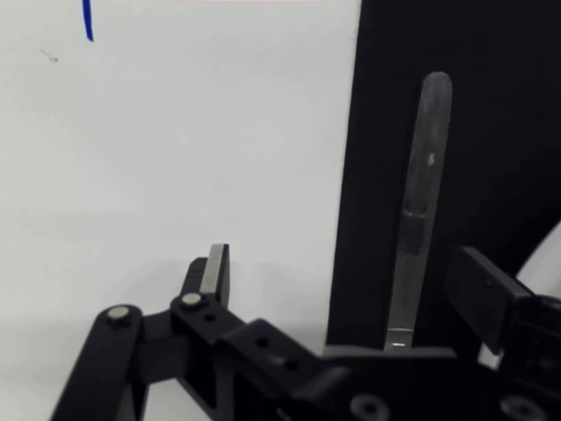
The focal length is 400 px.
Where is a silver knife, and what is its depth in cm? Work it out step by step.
Location: (419, 202)
Endpoints: (401, 209), (435, 214)
Size in pixels = √((435 - 401)² + (214 - 209)²) = 34 px
Real size ≈ 1.5 cm
Depth = focal length · real size / size in pixels = 400 · 1.5 / 34 = 17.6 cm
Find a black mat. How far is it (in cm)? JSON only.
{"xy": [509, 87], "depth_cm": 16.3}
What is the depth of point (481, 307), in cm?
13.1
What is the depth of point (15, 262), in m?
0.17
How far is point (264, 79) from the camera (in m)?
0.16
